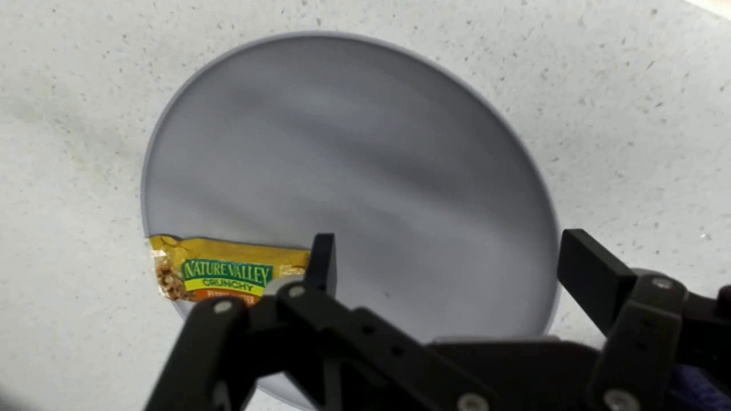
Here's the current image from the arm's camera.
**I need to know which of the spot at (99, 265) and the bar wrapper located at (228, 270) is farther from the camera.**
the spot at (99, 265)

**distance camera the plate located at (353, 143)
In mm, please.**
238 mm

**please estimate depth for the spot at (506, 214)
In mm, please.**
230 mm

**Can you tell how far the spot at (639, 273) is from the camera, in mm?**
120 mm

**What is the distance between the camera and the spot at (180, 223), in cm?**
28.8 cm

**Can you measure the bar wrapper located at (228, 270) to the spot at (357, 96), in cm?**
13.4 cm

